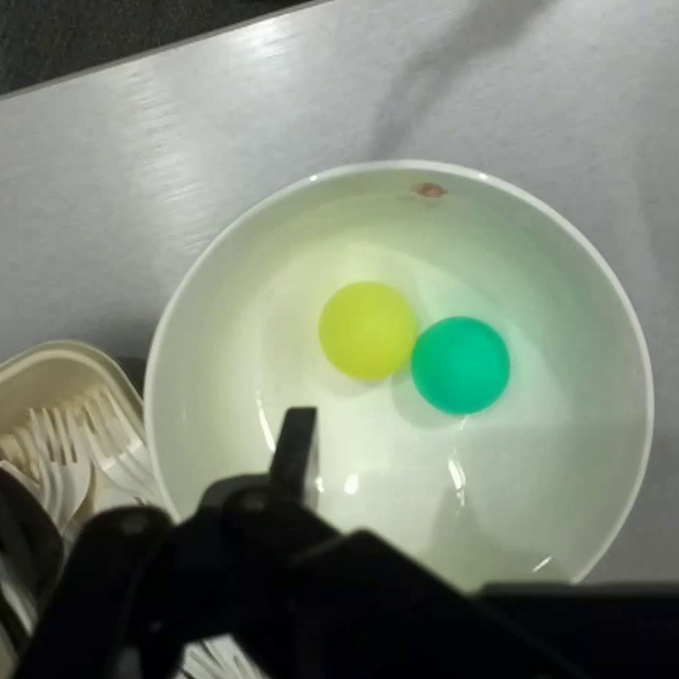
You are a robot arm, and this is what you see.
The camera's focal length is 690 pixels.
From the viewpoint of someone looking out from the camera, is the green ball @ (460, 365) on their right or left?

right

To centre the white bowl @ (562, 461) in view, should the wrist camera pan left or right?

right

